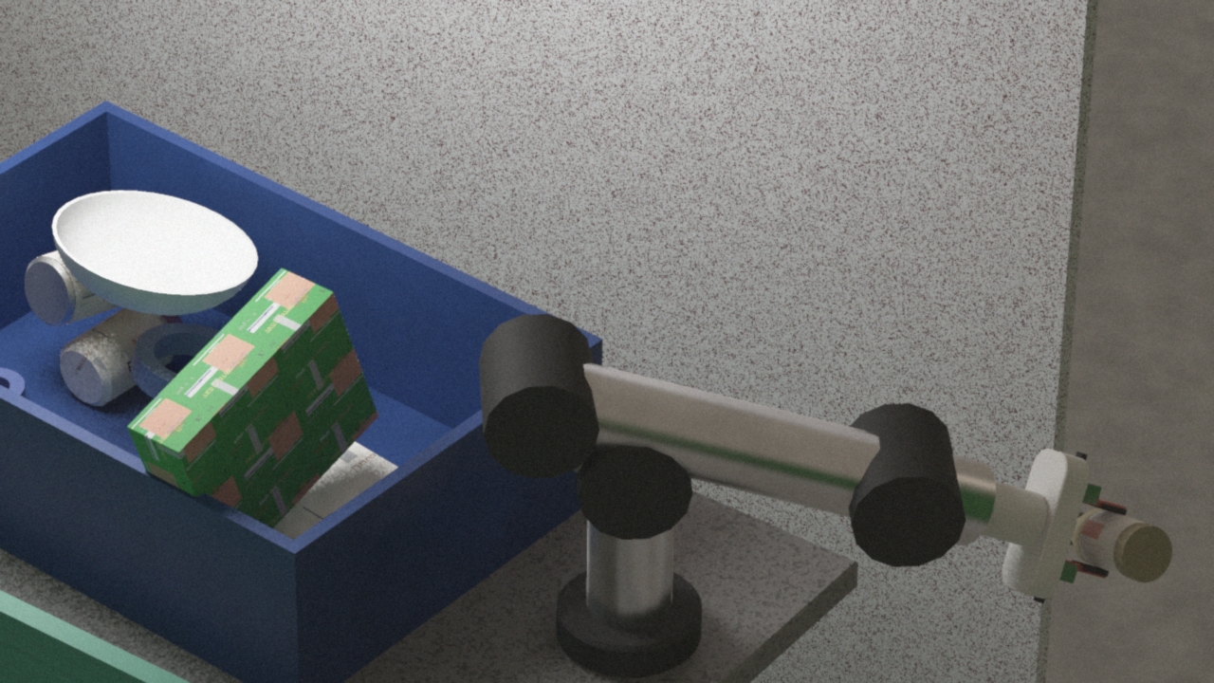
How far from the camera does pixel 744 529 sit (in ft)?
14.558

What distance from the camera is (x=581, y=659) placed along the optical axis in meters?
4.269

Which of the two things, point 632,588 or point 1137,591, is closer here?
point 632,588

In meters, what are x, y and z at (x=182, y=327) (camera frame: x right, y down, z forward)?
(-0.387, -0.013, 4.567)

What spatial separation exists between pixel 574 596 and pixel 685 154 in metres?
0.607

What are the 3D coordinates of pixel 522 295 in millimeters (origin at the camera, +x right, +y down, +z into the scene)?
(-84, -46, 4980)

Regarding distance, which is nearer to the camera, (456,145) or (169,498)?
(169,498)

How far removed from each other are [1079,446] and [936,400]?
141.5 cm

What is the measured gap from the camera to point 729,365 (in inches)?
190.94

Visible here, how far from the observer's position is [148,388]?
14.772ft

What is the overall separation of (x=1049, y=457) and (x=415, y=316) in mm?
618

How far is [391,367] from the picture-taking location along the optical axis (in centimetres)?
456.9

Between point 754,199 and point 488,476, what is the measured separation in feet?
1.750

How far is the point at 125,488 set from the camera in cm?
423.9

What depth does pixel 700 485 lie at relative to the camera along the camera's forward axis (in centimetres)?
495.6

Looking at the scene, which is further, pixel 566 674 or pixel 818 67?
pixel 818 67

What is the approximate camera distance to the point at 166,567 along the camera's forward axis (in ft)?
13.955
